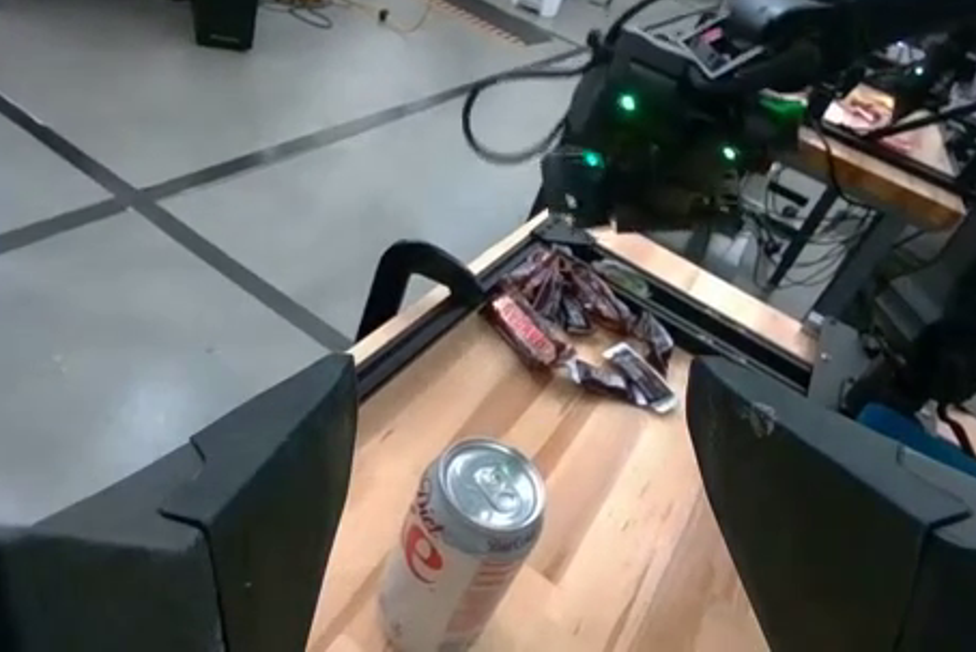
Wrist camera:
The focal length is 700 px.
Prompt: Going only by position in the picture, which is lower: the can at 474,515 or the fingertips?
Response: the can at 474,515

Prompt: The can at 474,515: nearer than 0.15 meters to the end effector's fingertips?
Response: nope

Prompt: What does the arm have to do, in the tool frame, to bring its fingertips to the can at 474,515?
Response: left: 0.007 meters / down: 0.162 meters / forward: 0.169 meters

